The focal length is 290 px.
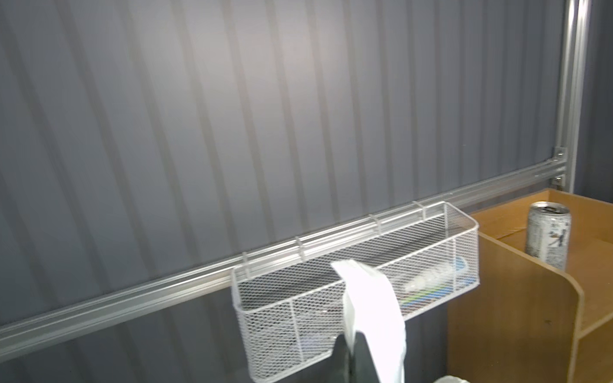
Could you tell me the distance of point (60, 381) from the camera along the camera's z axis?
45.9 cm

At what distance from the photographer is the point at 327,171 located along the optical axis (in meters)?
0.488

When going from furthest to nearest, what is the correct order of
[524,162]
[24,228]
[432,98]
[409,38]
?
[524,162] > [432,98] > [409,38] > [24,228]

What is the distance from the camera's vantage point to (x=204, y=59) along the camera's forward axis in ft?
1.335

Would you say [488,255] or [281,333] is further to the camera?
[488,255]

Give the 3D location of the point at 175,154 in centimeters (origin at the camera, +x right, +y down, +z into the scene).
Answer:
(-17.4, -4.8, 42.7)

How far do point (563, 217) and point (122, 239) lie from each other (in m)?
0.632

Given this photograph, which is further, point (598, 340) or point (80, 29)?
point (598, 340)

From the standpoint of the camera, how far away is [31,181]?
0.396 metres

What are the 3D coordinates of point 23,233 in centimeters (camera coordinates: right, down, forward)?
(-33.5, 4.6, 40.7)

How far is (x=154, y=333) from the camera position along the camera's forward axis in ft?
1.569

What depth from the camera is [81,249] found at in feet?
1.399

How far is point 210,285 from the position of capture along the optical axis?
0.461 m

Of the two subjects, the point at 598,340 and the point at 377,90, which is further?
the point at 598,340

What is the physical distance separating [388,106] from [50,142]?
0.459 metres

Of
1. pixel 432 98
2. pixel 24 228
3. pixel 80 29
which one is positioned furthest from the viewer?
pixel 432 98

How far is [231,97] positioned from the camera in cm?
42.6

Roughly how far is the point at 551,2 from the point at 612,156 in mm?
335

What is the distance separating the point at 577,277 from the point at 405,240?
319 millimetres

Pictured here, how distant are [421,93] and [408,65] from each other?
0.172ft

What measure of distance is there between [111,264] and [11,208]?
11.8cm

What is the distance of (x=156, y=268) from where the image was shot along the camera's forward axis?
0.456 metres

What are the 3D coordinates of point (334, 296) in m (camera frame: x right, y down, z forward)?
(0.041, 0.133, 0.398)
